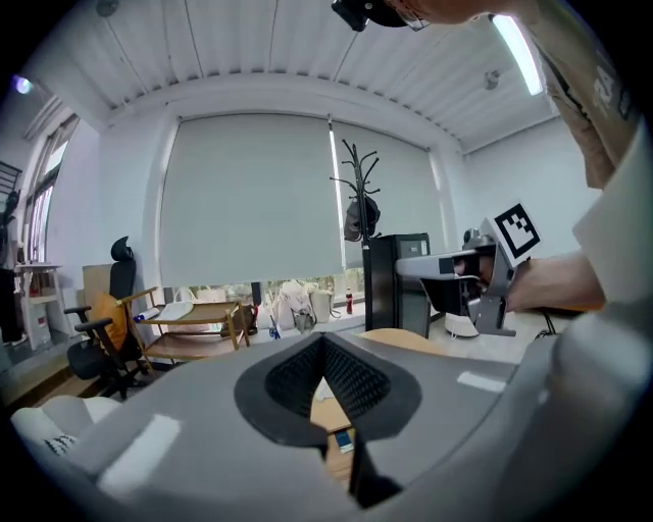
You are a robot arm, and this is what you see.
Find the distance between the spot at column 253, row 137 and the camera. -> 1.30 m.
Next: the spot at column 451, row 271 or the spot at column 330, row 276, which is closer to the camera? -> The spot at column 451, row 271.
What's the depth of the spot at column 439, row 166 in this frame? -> 1.97 m.
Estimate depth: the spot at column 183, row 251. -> 1.13 m.
